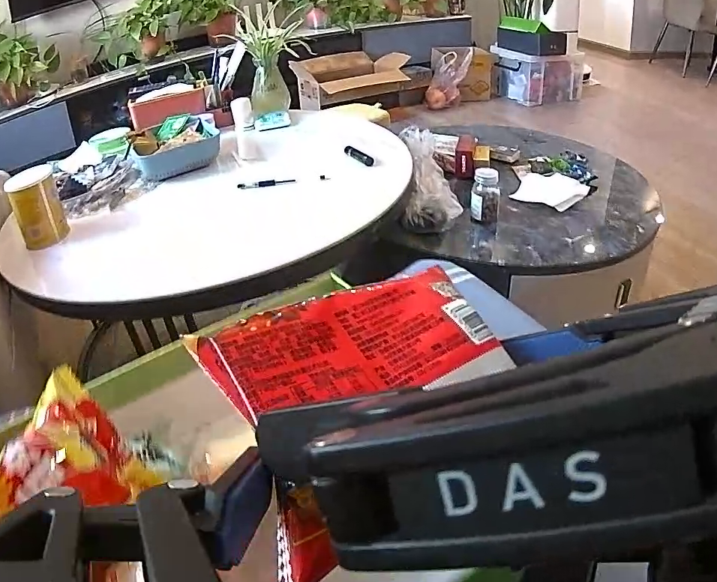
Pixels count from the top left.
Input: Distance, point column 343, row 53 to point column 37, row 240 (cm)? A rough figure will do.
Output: approx. 191 centimeters
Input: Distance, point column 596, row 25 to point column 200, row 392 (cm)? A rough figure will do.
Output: approx. 438 centimeters
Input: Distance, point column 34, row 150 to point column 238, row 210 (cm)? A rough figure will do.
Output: approx. 160 centimeters
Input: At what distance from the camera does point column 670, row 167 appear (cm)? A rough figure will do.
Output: approx. 206 centimeters
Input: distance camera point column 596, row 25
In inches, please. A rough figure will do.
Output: approx. 144 inches
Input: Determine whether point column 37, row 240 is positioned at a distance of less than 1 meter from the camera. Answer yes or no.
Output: yes
